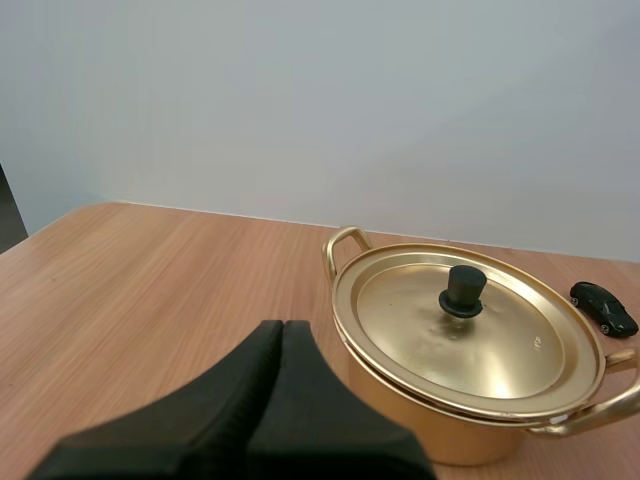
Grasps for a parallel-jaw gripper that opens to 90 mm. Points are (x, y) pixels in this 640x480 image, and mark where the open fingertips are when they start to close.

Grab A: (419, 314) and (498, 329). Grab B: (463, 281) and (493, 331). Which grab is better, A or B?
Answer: B

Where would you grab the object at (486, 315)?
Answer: [[425, 306], [498, 305]]

